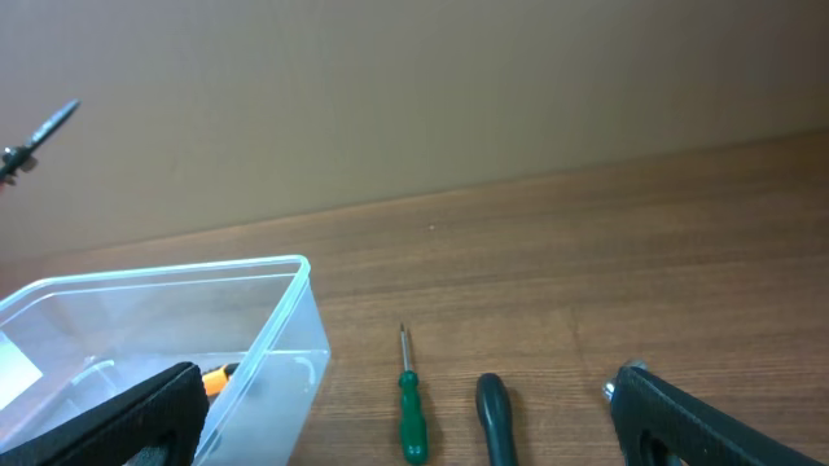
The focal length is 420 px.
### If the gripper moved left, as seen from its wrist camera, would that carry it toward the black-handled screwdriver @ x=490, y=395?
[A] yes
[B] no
[B]

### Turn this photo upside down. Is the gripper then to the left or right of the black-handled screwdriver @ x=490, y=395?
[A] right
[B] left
[A]

